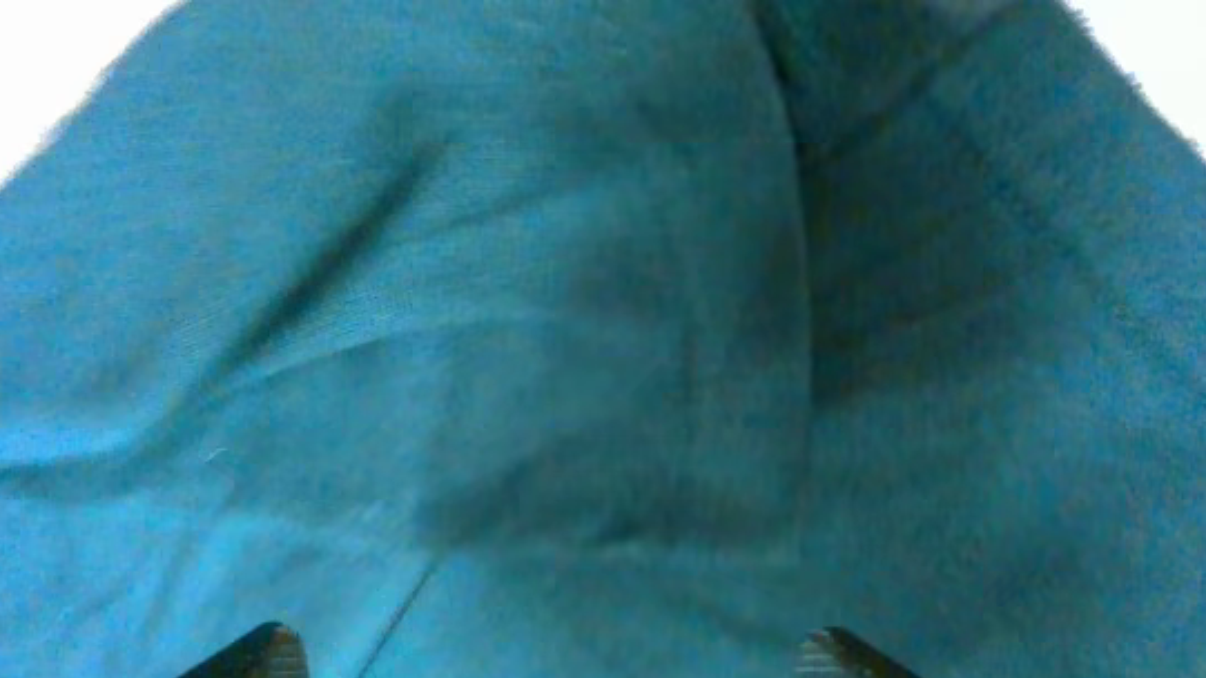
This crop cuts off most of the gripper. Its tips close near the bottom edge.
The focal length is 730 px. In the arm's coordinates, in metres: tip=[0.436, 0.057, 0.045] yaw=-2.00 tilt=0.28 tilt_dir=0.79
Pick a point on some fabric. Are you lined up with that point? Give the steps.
Fabric: pixel (558, 344)
Going straight down, the gripper lands at: (617, 492)
Error right in the image ≈ -0.012 m
Error up in the image ≈ 0.030 m
Image right, in the arm's axes = (cos(yaw), sin(yaw)) = (cos(-2.00), sin(-2.00)) = (-0.416, -0.909)
Image up, in the arm's axes = (-sin(yaw), cos(yaw)) = (0.909, -0.416)
Move = error right × image right + error up × image up = -0.012 × (-0.416, -0.909) + 0.030 × (0.909, -0.416) = (0.032, -0.002) m
Goal = tip + move = (0.436, 0.057) + (0.032, -0.002) = (0.468, 0.055) m
Distance to move = √(0.032² + (-0.002)²) = 0.032 m
Lined up (within 0.02 m)? 0.032 ≥ 0.02, so no
